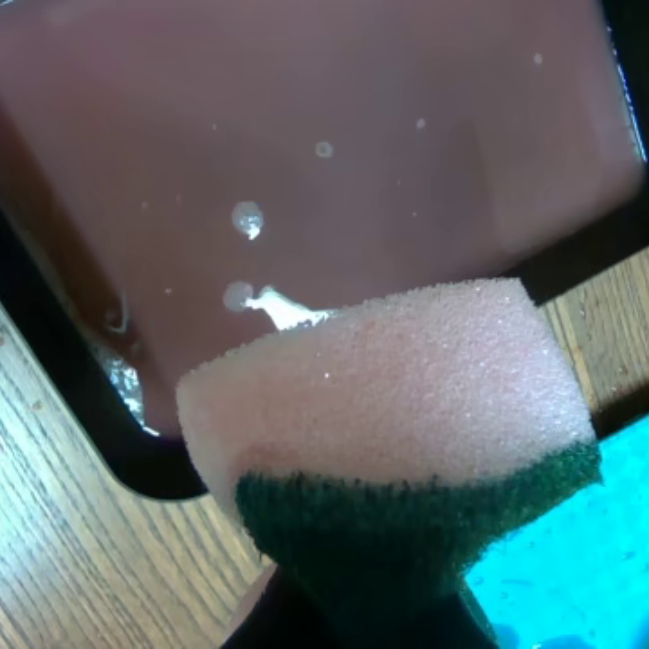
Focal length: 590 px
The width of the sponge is five centimetres.
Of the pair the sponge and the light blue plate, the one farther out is the light blue plate.
